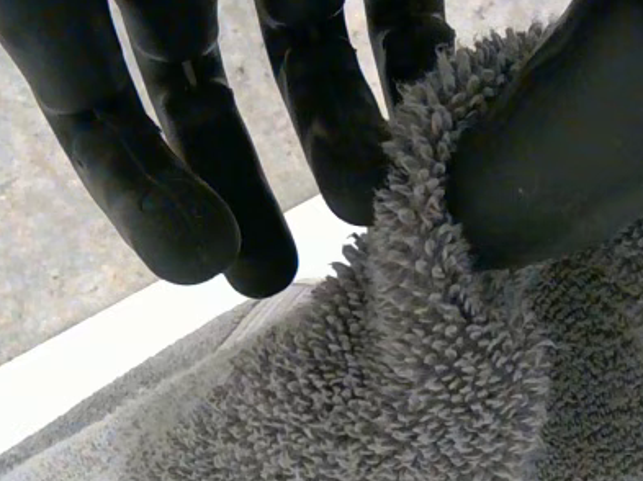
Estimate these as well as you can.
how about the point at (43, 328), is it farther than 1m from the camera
no

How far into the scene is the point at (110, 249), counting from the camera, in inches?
25.5in

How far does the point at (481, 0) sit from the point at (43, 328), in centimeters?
61.8cm

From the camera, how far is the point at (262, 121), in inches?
27.5in

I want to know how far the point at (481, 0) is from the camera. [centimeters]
79.6cm

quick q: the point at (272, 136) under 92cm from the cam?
yes

